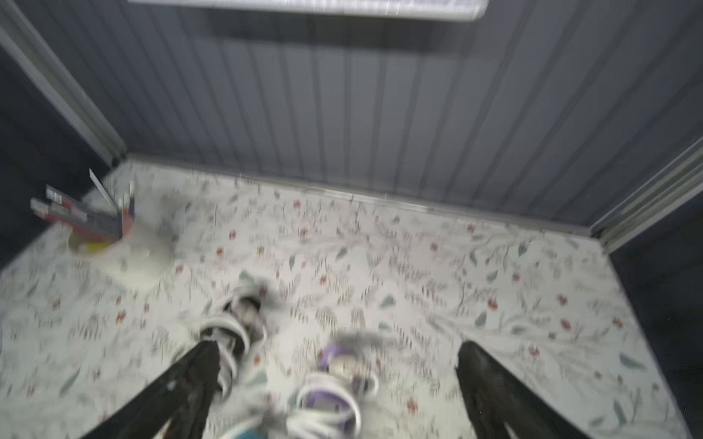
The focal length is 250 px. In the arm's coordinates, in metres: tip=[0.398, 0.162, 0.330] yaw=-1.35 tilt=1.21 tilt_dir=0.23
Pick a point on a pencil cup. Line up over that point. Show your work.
Pencil cup: at (135, 259)
Spot straight below the gripper: (345, 423)
Offset right in the image ≈ -0.332 m
Offset up in the image ≈ 0.184 m
Image right, in the arm's axes = (cos(yaw), sin(yaw)) = (cos(-1.35), sin(-1.35)) = (0.219, -0.976)
Image up, in the arm's axes = (-sin(yaw), cos(yaw)) = (0.976, 0.219)
Move = offset right × image right + offset up × image up = -0.332 × (0.219, -0.976) + 0.184 × (0.976, 0.219) = (0.107, 0.364) m
Goal = tip + move = (0.398, 0.162) + (0.107, 0.364) = (0.505, 0.526) m
Distance to move = √(0.107² + 0.364²) = 0.379 m
Already lined up (within 0.02 m)? 0.379 ≥ 0.02, so no
